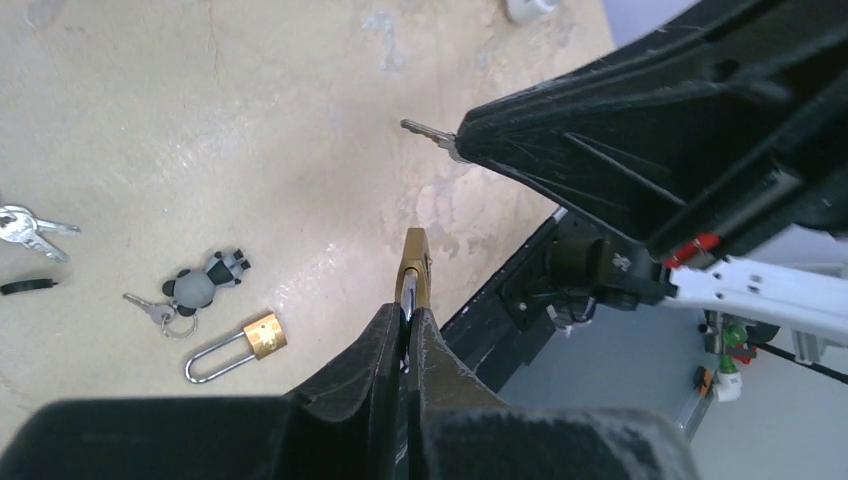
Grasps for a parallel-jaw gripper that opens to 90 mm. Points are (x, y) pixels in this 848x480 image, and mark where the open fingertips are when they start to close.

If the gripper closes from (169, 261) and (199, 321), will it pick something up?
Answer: Yes

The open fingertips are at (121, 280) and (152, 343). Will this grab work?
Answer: No

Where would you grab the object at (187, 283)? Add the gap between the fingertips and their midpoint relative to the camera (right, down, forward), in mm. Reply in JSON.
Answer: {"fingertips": [[184, 250], [224, 311]], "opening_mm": 54, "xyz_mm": [-166, 28, 314]}

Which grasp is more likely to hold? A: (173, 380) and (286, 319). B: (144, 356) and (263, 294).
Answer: A

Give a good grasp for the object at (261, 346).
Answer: [[235, 295], [264, 383]]

